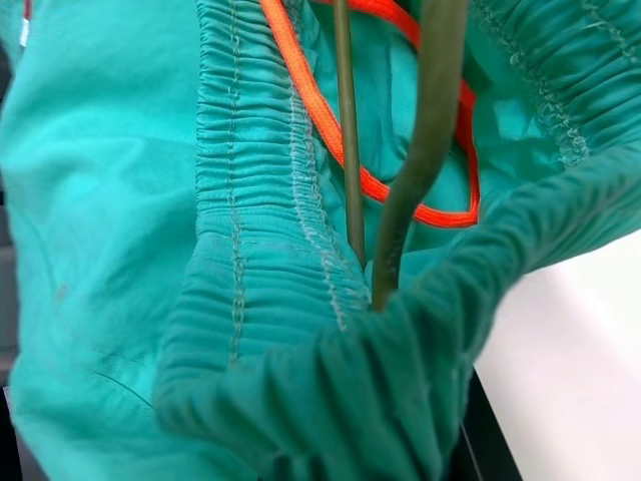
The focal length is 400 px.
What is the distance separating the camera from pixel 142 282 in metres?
0.090

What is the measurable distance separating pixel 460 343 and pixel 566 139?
5.7cm

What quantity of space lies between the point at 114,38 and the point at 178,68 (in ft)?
0.068

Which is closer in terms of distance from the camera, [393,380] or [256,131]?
[393,380]

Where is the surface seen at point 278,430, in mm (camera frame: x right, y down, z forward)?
(-6, 33, 69)

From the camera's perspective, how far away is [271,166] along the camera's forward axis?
0.094 m

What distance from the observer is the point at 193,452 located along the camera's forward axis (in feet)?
0.248

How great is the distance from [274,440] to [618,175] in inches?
3.68

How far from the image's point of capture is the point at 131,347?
88 millimetres

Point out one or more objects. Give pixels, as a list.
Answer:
- wire hanger (432, 121)

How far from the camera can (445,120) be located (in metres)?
0.079

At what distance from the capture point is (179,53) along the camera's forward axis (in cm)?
10.5

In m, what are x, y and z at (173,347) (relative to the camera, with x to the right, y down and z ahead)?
(-0.028, 0.021, 0.077)

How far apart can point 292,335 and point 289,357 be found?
12 millimetres

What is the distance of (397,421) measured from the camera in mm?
73

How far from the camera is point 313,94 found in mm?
104

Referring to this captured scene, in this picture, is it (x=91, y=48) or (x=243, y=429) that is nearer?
(x=243, y=429)
